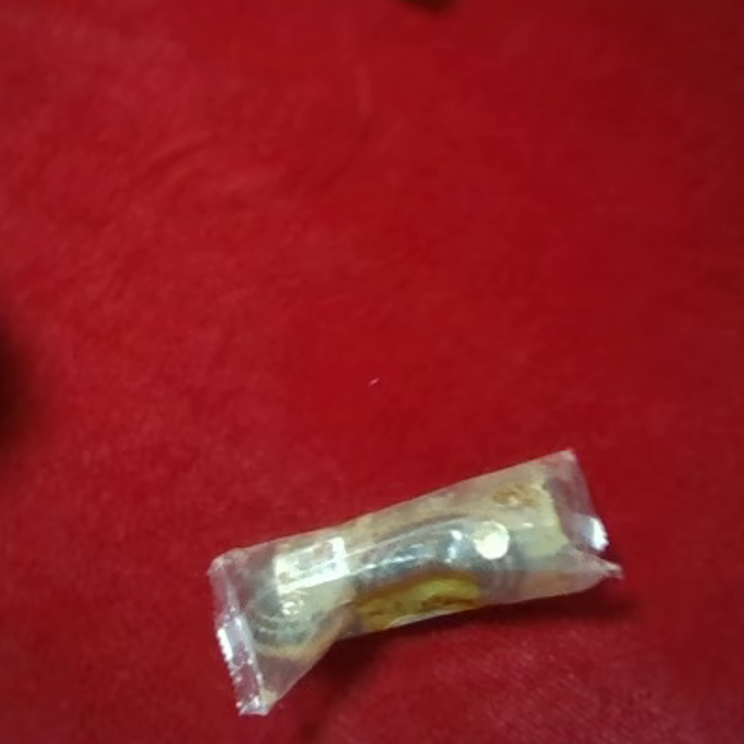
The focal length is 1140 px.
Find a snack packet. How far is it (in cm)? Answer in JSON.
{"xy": [509, 535], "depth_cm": 37.5}
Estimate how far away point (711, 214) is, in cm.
42.7
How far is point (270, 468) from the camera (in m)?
0.427
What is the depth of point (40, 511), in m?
0.435
